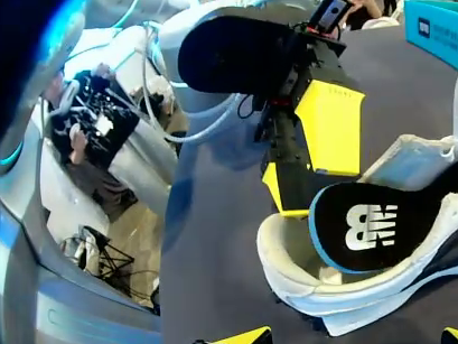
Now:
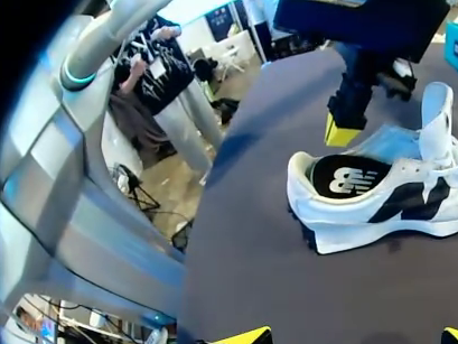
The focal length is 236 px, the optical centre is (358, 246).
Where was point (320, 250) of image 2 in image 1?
[333, 333]
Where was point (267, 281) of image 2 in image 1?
out of view
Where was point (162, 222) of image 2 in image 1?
[140, 278]
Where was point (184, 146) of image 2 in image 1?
[143, 192]
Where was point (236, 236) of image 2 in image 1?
[214, 323]
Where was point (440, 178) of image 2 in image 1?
out of view
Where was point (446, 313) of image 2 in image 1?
out of view
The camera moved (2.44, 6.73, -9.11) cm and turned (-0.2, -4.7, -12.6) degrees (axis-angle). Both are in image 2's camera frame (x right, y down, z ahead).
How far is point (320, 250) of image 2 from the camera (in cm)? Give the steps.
Same point in image 1: (333, 333)
Lens distortion: too large to triangulate
Estimated depth ≈ 29.5 cm
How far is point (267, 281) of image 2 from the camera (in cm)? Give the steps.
Same point in image 1: out of view, so can't triangulate
Estimated depth ≈ 29.3 cm
